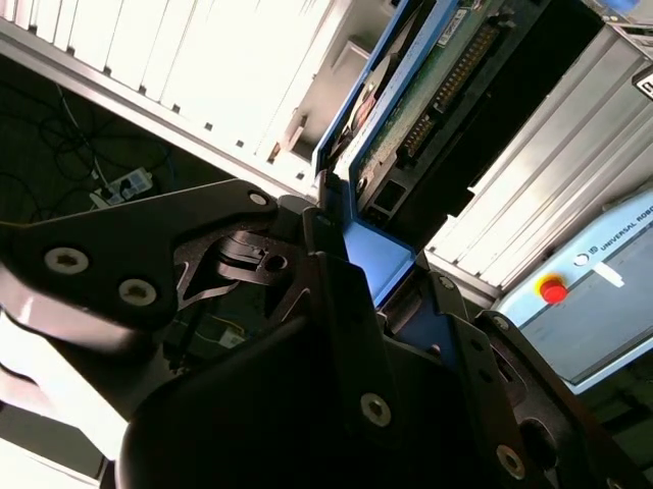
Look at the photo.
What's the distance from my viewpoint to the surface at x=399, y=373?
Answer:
I'd estimate 86 millimetres.
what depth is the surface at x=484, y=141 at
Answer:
The camera is 117 millimetres from the surface at x=484, y=141.
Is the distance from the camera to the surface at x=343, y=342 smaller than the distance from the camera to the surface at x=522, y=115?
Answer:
yes
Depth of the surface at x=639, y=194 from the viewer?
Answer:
Approximately 455 millimetres.
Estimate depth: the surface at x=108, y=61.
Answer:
428 millimetres from the camera.
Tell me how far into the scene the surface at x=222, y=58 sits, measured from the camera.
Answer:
Roughly 424 millimetres from the viewpoint.
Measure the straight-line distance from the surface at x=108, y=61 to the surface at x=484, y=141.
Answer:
About 448 millimetres.
